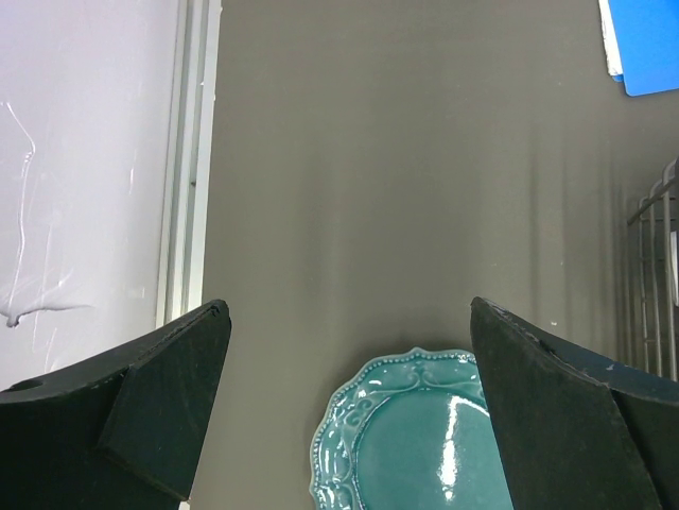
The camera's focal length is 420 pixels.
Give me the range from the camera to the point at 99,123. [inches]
About 15.0 inches.
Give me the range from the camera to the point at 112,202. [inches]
About 15.8 inches.
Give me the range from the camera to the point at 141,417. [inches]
About 3.5 inches.
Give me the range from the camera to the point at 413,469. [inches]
About 13.4 inches.
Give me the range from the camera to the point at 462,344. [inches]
About 13.7 inches.
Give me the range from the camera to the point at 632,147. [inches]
About 13.1 inches.
